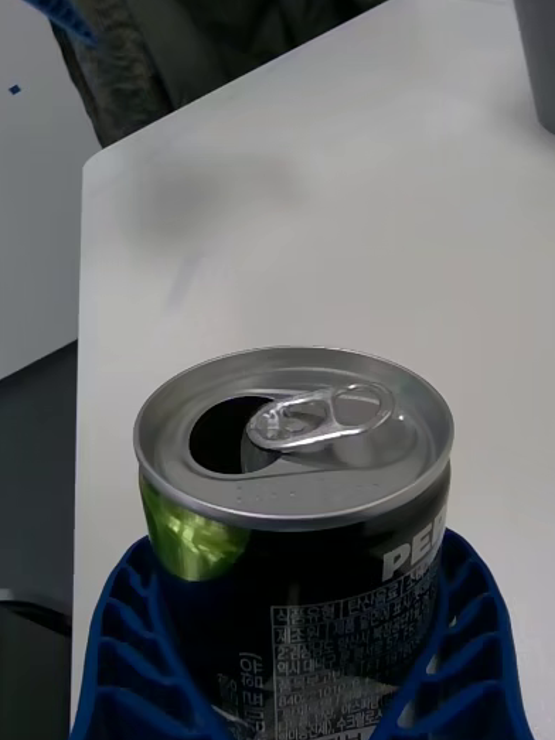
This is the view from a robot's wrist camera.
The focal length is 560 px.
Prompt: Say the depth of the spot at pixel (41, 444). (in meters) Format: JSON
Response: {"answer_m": 1.673}

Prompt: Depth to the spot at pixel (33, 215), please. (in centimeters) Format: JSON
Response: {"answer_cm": 165.9}

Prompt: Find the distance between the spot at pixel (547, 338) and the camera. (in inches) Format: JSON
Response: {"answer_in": 11.6}

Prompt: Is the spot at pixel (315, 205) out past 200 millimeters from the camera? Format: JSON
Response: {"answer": true}

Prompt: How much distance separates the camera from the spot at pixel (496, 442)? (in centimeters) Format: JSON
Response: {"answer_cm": 26.4}

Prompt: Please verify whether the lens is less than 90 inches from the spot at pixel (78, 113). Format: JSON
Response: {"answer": true}

